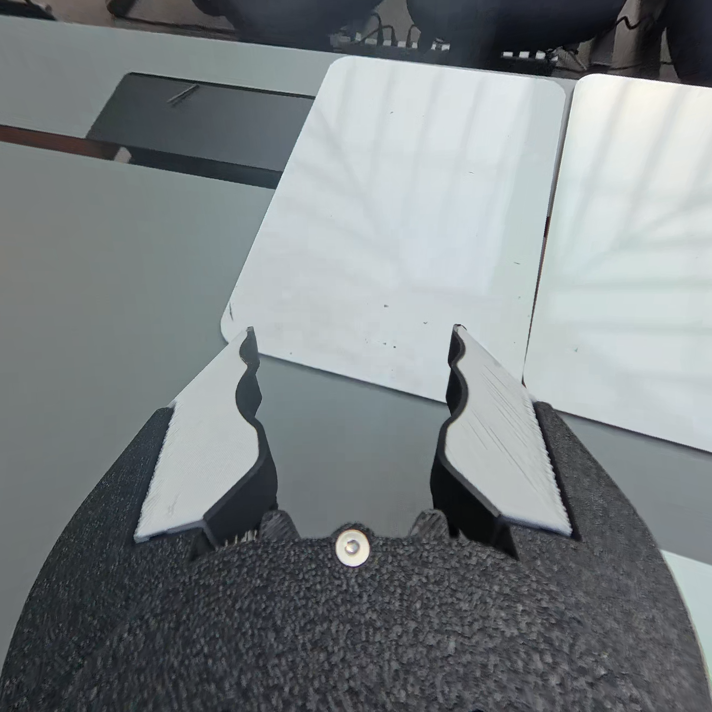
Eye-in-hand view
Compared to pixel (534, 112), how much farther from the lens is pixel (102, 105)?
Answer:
4.1cm
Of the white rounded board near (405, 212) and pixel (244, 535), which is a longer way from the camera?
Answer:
the white rounded board near (405, 212)
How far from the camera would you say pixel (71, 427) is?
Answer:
22.5cm
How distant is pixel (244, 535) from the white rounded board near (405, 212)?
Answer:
25.6cm
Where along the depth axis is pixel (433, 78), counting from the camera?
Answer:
29.2cm
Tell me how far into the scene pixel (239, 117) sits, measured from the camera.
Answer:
29.6cm
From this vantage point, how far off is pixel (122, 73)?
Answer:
32.4cm
